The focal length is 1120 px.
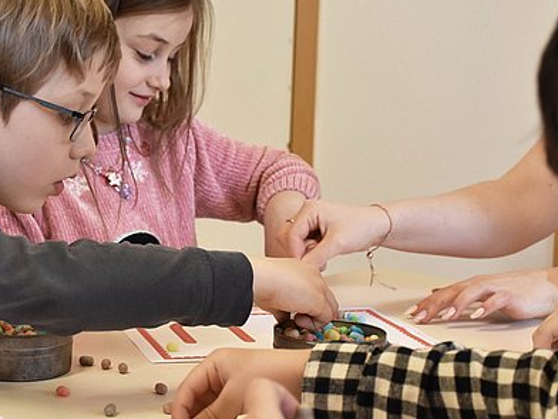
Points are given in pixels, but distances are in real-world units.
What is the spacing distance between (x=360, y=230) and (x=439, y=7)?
141 cm

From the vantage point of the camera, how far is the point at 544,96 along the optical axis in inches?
24.5

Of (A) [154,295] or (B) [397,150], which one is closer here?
(A) [154,295]

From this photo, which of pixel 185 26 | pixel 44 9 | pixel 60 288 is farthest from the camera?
pixel 185 26

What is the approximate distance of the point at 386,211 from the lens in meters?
1.77

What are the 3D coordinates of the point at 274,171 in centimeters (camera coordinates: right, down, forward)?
(-1, -7, 214)

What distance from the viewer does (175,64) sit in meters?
1.97

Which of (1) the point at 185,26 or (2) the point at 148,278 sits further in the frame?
(1) the point at 185,26

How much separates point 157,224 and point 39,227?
26cm

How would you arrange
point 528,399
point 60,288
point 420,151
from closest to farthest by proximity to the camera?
point 528,399, point 60,288, point 420,151

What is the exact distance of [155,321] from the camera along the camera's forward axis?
3.84 feet

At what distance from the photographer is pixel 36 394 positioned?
111cm

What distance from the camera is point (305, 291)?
1253 mm

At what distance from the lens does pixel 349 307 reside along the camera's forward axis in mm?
1583

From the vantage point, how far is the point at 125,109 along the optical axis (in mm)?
1843

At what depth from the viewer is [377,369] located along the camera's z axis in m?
0.93

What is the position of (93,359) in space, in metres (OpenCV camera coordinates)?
(-0.21, 0.17, 1.24)

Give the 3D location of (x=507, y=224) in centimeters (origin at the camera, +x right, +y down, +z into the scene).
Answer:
(37, 2, 186)

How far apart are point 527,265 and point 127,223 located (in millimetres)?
1271

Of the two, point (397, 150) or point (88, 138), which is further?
point (397, 150)

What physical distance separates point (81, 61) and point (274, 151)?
79 cm

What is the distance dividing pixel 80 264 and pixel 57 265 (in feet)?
0.08

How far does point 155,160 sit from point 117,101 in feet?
0.77
